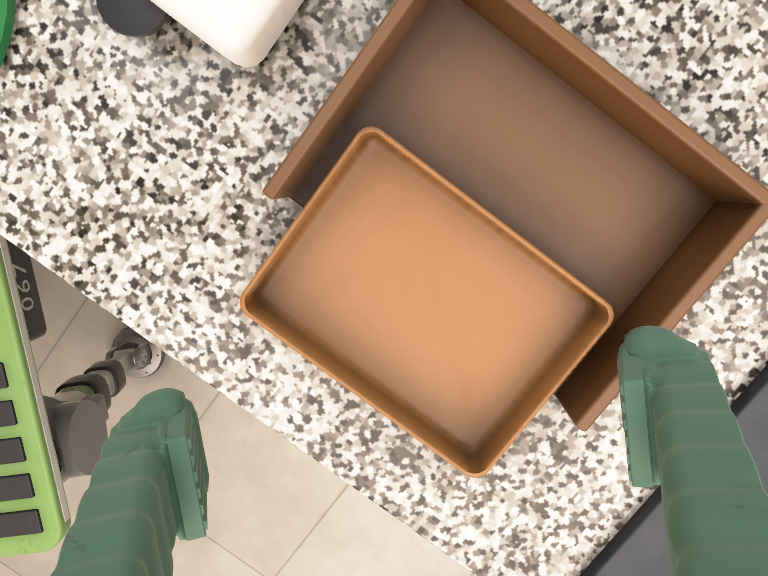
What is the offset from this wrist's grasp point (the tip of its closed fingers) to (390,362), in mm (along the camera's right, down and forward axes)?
(-4, 3, 183)

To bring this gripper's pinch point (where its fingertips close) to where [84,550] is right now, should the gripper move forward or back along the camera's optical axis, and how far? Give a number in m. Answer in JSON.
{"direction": "back", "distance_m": 0.094}

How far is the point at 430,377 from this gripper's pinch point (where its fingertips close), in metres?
0.185

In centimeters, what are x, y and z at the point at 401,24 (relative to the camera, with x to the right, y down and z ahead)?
(0.9, -13.7, 34.3)

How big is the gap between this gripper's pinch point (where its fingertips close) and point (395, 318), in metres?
0.180

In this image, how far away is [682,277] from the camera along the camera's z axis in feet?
1.200

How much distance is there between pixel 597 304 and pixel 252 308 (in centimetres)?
20.4

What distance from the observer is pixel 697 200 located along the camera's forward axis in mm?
393

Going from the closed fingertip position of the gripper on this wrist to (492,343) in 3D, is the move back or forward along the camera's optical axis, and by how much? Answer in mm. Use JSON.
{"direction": "forward", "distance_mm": 179}

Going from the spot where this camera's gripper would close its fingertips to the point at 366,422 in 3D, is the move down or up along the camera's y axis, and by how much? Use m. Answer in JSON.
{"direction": "down", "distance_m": 0.044}

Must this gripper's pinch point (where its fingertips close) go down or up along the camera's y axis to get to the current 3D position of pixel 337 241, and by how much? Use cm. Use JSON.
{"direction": "up", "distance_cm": 7.2}

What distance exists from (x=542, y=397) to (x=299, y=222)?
172 millimetres

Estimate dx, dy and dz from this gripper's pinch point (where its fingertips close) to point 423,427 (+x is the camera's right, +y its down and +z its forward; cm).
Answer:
(1.6, 4.2, 17.8)

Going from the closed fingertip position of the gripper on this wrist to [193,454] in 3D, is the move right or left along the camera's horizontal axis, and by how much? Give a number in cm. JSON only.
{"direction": "left", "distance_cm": 6.4}

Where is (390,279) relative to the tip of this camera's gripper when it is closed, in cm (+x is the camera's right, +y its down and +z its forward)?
(-0.4, -4.9, 17.5)

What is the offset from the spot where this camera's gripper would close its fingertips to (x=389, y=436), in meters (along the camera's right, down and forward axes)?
(-0.005, 0.053, 0.200)

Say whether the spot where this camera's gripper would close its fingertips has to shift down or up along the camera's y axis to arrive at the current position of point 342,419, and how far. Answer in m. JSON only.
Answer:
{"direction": "down", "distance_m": 0.042}

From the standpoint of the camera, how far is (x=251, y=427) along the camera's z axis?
125.2 cm

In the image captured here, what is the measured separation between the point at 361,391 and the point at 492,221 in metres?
0.124

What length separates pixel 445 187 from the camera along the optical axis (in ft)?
1.280
